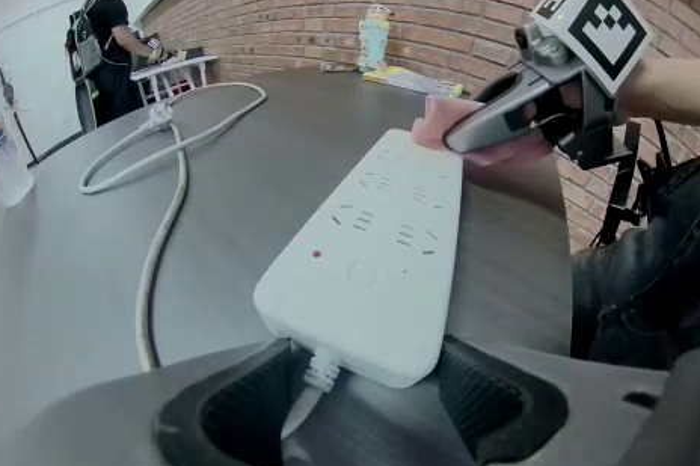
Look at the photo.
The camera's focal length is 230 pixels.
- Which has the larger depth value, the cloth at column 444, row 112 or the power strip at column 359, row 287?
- The cloth.
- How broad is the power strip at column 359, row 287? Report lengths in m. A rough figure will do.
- Approx. 0.08 meters.
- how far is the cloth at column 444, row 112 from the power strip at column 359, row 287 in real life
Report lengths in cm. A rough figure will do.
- Approx. 17 centimeters.
